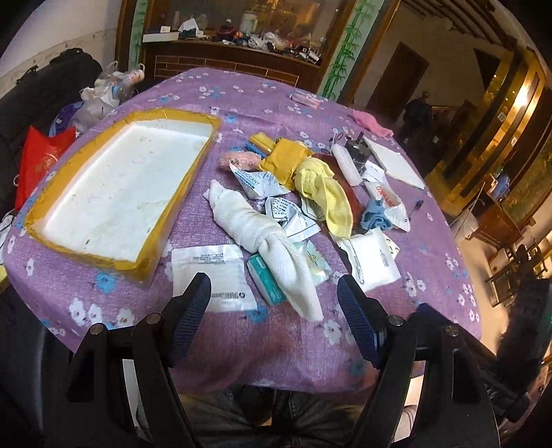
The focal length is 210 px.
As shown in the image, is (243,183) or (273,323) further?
(243,183)

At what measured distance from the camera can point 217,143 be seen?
322 millimetres

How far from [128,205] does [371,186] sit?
0.378 metres

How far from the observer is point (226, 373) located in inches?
5.82

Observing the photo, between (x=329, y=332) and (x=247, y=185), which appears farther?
(x=247, y=185)

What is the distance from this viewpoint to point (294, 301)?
0.615ft

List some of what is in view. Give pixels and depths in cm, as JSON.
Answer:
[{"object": "small blue cloth", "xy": [376, 215], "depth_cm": 27.1}, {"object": "yellow cloth", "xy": [328, 193], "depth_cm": 25.2}, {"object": "pink cloth", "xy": [371, 122], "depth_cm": 56.9}, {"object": "teal packet", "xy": [267, 283], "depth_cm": 19.4}, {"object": "knotted white towel", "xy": [262, 234], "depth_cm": 20.6}, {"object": "big white tray", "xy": [121, 193], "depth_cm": 21.6}]

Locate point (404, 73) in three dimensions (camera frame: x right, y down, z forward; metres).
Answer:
(2.087, -2.416, 2.246)

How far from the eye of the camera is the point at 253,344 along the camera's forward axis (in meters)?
0.165

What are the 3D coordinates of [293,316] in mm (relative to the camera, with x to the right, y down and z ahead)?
(19, 87, 190)

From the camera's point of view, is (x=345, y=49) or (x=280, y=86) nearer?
(x=280, y=86)

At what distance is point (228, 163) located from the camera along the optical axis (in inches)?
10.58

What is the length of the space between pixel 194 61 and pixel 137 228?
4.462 feet

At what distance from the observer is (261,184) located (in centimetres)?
25.6

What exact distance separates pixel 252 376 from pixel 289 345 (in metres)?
0.045

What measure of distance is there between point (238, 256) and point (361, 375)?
0.590ft

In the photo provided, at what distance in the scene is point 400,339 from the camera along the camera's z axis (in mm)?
58

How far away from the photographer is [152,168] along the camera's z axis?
255 mm
